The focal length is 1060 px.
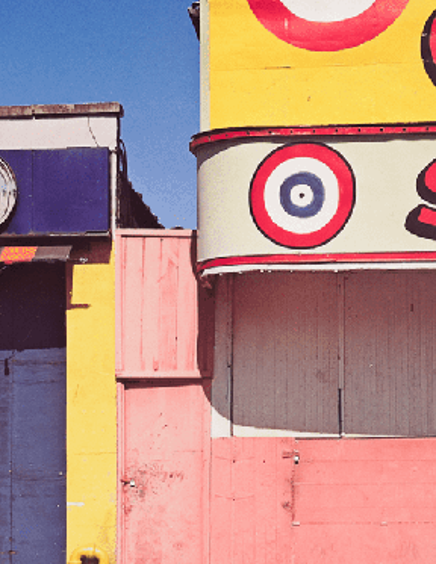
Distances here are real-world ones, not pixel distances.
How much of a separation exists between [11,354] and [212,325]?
2942mm

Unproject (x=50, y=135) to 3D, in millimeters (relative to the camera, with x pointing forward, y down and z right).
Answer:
(14197, -1971, -2244)

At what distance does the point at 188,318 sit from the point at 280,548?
305cm

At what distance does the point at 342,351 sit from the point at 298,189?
2.37 meters

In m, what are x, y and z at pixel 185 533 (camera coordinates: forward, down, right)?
(13.30, 3.12, -0.40)

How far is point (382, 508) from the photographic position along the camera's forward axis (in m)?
12.9

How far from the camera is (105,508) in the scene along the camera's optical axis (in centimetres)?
1374

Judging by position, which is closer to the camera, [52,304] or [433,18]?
[433,18]

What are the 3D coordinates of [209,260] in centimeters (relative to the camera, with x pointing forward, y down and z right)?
(1240, -25, -10)

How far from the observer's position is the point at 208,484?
43.6ft

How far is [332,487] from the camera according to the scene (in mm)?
13002

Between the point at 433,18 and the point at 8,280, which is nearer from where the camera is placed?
the point at 433,18

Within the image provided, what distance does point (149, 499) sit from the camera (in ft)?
43.9

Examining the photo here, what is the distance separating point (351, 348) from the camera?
13.1 meters

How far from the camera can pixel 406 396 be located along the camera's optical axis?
1304cm

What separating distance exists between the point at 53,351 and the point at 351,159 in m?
5.07

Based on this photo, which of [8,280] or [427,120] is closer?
[427,120]

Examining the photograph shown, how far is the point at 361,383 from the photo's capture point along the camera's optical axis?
13.1m

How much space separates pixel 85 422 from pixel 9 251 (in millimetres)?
2456

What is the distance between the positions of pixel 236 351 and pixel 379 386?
1810 mm

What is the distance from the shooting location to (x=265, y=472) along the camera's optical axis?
515 inches
